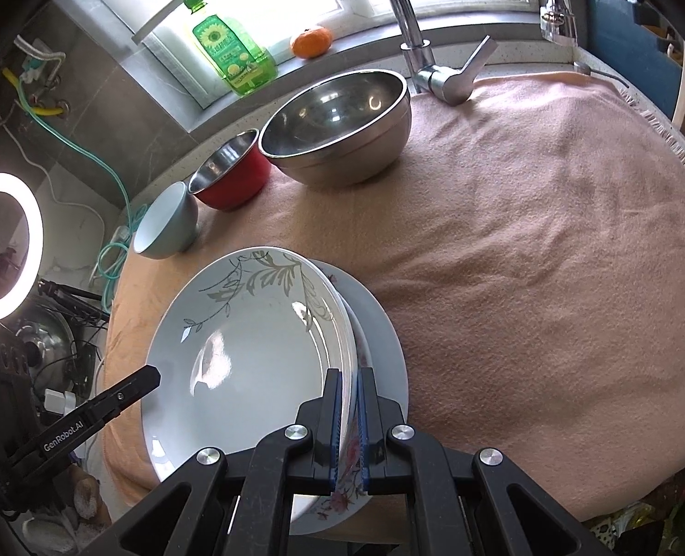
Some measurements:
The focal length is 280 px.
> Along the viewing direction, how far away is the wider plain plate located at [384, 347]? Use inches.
About 6.1 in.
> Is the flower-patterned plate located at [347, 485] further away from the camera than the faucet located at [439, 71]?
No.
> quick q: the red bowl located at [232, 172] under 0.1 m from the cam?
No.
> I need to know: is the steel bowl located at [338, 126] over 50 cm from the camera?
No.
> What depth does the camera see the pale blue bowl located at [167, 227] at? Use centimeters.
About 28.2 cm.
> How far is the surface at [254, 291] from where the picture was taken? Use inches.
About 7.6 in.
